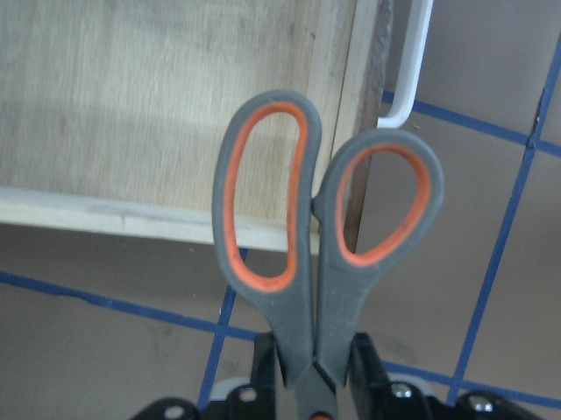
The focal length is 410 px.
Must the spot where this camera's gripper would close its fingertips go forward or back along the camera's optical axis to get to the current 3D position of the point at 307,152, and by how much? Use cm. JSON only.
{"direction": "back", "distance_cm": 2.0}

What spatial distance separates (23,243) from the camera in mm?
359

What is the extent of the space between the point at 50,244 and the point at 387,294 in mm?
311

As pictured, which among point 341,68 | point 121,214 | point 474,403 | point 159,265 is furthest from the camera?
point 159,265

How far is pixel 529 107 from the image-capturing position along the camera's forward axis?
378mm

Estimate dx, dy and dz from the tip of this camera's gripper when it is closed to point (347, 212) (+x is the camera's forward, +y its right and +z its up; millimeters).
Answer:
(48, 22, 57)

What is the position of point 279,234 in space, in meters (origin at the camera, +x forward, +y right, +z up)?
(0.223, -0.001, -0.013)

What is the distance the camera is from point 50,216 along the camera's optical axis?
0.19m

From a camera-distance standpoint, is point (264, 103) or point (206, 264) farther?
point (206, 264)

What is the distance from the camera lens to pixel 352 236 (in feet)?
0.70

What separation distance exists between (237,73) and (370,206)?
0.19m

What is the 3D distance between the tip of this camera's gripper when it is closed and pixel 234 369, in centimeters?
25.1

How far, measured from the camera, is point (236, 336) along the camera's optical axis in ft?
1.26

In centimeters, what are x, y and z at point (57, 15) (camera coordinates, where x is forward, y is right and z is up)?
(22.3, -12.4, 10.9)

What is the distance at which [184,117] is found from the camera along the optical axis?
0.25 metres

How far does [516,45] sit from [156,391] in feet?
1.52

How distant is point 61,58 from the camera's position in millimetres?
227

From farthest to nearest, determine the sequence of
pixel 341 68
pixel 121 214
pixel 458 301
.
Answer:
pixel 458 301 → pixel 341 68 → pixel 121 214

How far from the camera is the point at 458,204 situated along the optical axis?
15.11 inches

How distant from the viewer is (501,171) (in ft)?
1.26

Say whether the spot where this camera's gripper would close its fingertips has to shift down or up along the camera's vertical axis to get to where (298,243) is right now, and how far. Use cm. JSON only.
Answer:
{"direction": "up", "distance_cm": 4.7}

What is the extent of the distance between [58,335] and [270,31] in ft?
1.05

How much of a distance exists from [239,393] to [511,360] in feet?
1.29

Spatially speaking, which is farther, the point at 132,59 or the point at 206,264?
the point at 206,264

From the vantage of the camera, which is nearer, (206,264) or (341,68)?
(341,68)

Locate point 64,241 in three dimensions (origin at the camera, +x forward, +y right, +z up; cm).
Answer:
(36.1, -19.3, -2.6)

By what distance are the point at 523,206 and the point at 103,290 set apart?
0.40m
